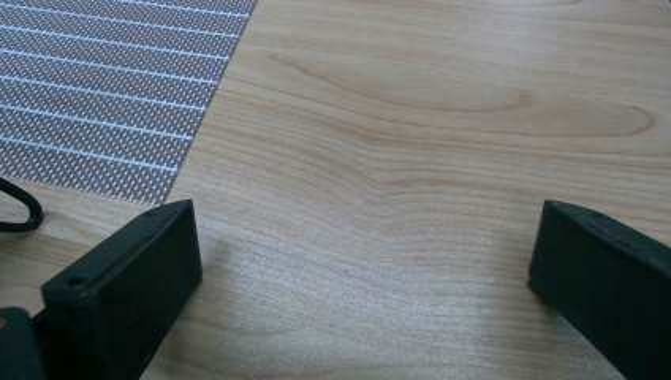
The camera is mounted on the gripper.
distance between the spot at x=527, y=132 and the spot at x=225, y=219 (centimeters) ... 10.6
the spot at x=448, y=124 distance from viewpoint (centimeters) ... 12.0
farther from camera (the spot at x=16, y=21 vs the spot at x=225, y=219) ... spot at x=16, y=21
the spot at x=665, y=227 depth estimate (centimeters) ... 10.5
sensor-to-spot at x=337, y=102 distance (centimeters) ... 12.4
